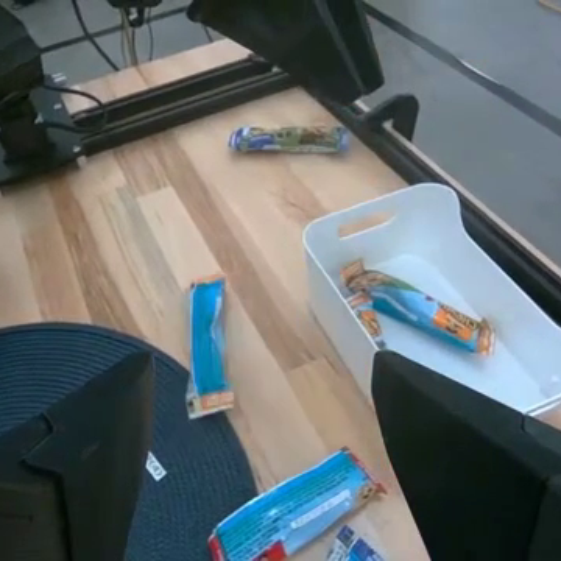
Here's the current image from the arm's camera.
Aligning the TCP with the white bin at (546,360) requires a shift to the right.
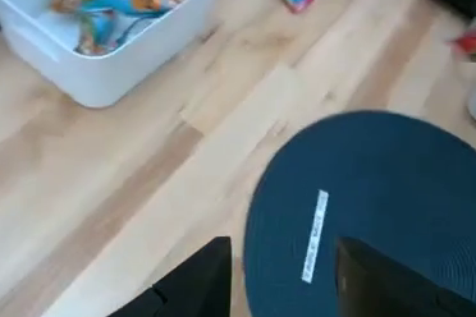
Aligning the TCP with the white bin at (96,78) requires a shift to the left.
